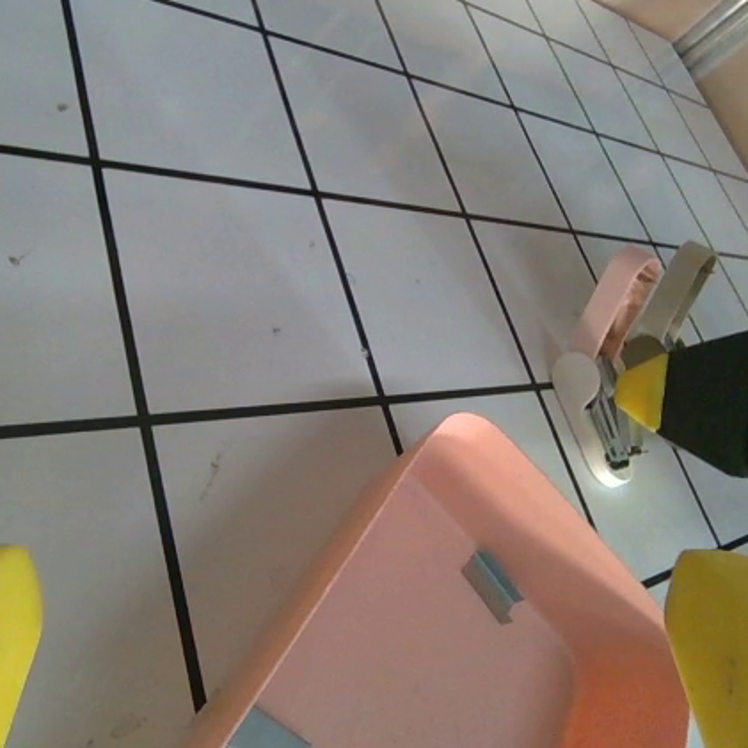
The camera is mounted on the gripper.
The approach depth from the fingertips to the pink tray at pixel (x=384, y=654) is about 8.8 centimetres.
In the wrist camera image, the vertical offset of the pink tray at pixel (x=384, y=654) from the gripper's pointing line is 12.4 centimetres down.
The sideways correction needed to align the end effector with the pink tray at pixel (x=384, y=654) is 1.2 centimetres right.
